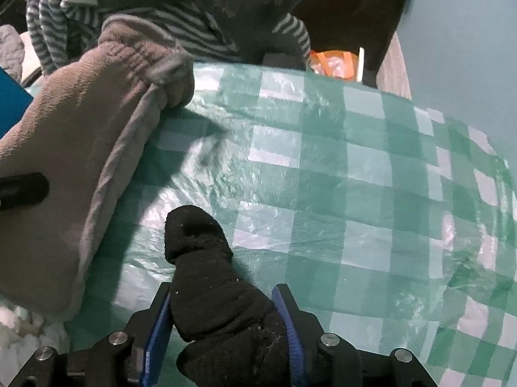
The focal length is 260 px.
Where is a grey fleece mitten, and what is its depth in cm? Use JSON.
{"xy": [84, 132], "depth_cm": 13.6}
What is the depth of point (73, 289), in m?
0.149
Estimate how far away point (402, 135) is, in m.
0.159
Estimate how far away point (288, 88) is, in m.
0.183
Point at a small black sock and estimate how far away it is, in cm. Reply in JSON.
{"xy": [237, 356], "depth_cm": 8.1}
